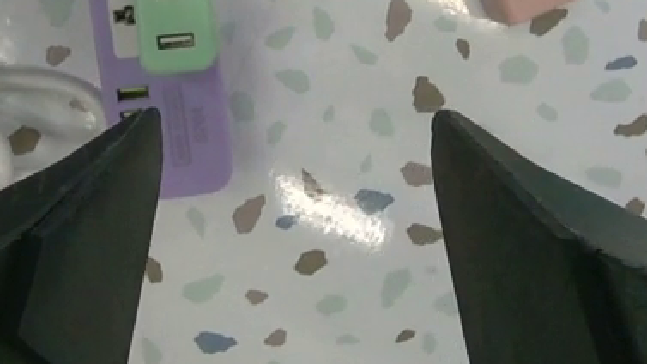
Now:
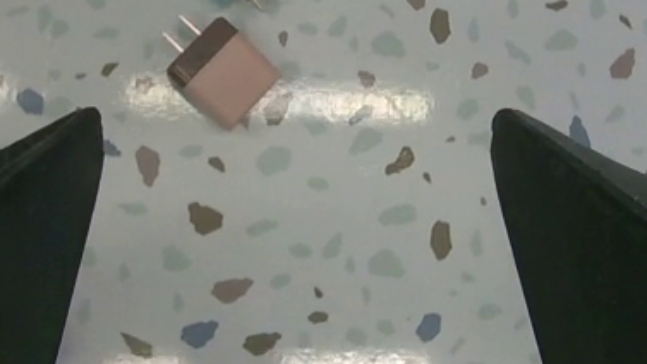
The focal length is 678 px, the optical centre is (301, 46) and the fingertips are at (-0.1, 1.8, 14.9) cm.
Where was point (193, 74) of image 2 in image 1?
out of view
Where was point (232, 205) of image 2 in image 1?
[458, 95]
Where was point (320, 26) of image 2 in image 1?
out of view
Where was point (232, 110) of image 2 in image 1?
[520, 9]
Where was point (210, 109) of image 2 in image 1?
out of view
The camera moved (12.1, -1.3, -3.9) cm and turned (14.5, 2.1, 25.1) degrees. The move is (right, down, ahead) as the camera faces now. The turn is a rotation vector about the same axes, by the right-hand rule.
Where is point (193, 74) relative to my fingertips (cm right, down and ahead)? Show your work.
Same point in image 1: out of view, so can't triangulate
Estimated depth ≈ 33.7 cm
Right of the camera = (x - centre x) · depth / focal length = (193 - 301) · 33.7 / 678 = -5.4 cm
Down from the camera = (y - centre y) · depth / focal length = (74 - 46) · 33.7 / 678 = 1.4 cm
From the fingertips = (right, down, depth) - fingertips = (-5.4, 1.4, 33.7) - (-0.1, 1.8, 14.9) = (-5.3, -0.4, 18.8) cm
If I closed now, would that point be between the fingertips? no
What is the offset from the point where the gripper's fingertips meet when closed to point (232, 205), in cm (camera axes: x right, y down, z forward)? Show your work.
Same point in image 1: (458, 95)
Lens distortion: small
With the camera's turn undone = (458, 95) rotated by (-14.5, -2.1, -25.1) degrees = (482, 198)
Parallax in x = 482 - 232 = 250 px
Pixels from centre = 482 - 301 = 181 px
Depth = (focal length · move right - pixels from centre · move ahead) / parallax = (678 · 12.1 - 181 · (-3.9)) / 250 = (8203.8 - (-705.9)) / 250 = 8909.7 / 250 = 35.6 cm
Right of the camera = (x - centre x) · depth / focal length = (232 - 301) · 35.6 / 678 = -3.6 cm
Down from the camera = (y - centre y) · depth / focal length = (205 - 46) · 35.6 / 678 = 8.3 cm
From the fingertips = (right, down, depth) - fingertips = (-3.6, 8.3, 35.6) - (-0.1, 1.8, 14.9) = (-3.5, 6.5, 20.7) cm
If I closed now, would that point be between the fingertips? no
